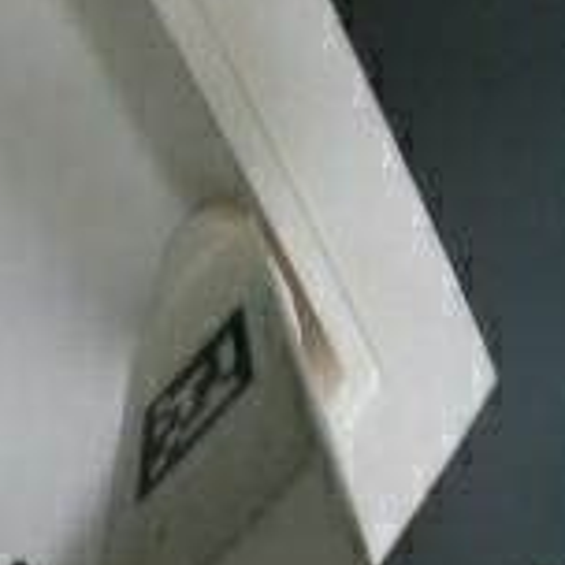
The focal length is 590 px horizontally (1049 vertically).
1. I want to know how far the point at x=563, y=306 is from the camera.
17.7cm
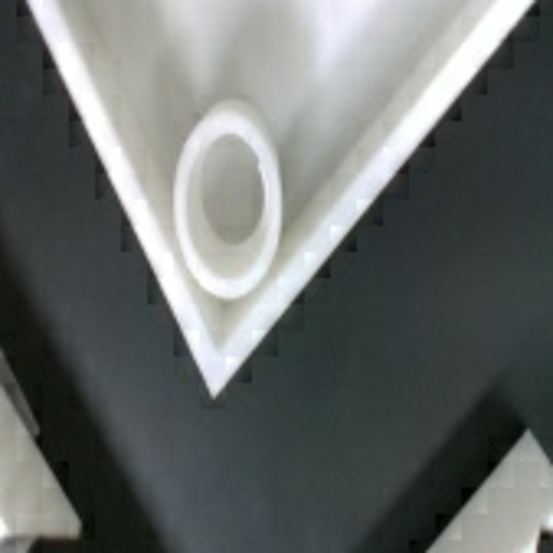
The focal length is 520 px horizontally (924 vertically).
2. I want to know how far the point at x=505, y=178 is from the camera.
19.8cm
